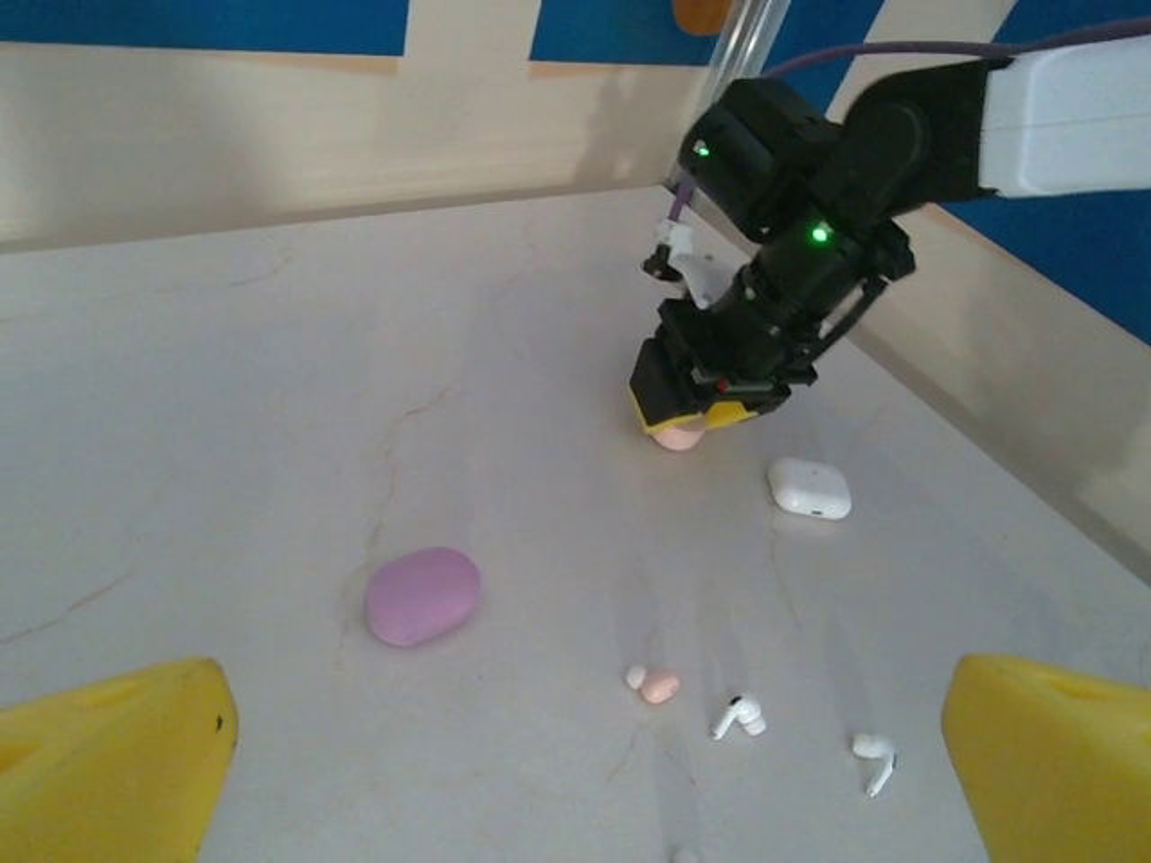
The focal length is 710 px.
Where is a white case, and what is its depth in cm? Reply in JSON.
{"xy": [810, 488], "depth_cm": 50.0}
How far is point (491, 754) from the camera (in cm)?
33.3
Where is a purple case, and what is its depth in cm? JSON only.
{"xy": [423, 596], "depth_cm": 35.4}
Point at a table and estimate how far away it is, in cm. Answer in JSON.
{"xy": [234, 414], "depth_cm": 43.0}
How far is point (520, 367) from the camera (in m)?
0.537
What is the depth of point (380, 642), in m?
0.356
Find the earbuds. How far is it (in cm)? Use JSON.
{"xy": [657, 685], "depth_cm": 37.1}
